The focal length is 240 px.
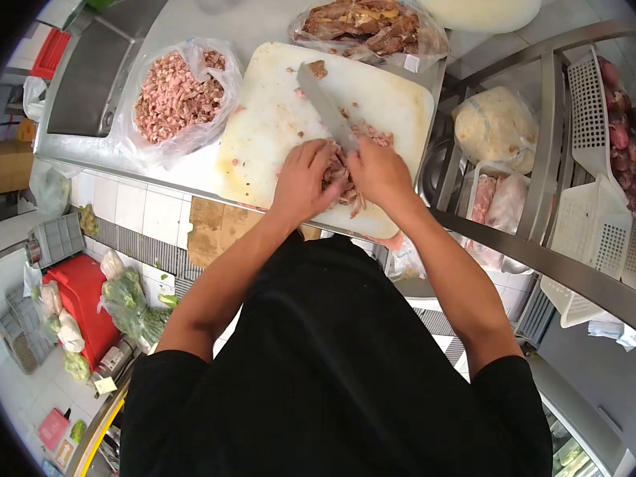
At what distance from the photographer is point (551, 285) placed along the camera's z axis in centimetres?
27.1

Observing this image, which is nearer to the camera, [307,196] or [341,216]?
[307,196]

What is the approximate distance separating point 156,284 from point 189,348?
168.1 centimetres

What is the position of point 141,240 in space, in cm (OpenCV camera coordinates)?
(-128.7, 1.7, 142.4)

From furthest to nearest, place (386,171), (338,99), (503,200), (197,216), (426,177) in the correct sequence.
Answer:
(197,216)
(426,177)
(503,200)
(338,99)
(386,171)

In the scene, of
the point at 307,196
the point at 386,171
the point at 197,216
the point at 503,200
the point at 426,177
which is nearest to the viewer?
the point at 386,171

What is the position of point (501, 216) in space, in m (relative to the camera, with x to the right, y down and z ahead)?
(0.472, -0.057, 0.497)

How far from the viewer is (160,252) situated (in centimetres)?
146.3

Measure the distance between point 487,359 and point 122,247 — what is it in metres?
2.13

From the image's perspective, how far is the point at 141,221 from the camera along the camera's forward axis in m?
1.38

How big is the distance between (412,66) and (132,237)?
191.3 cm

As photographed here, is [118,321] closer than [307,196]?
No

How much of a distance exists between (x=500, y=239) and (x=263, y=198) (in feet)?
1.53

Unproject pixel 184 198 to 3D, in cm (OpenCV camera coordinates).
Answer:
(-82.2, -24.3, 132.7)

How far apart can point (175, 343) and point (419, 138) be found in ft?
1.76

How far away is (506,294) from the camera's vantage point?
5.174 ft

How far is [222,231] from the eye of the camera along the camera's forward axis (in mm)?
1388

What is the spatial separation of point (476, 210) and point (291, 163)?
48.7cm

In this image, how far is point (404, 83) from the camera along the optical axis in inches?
16.19

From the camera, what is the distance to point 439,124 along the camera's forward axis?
3.112 ft

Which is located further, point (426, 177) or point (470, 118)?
point (426, 177)

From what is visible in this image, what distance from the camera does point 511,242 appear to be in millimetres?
332

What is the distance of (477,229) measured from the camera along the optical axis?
44.3 cm
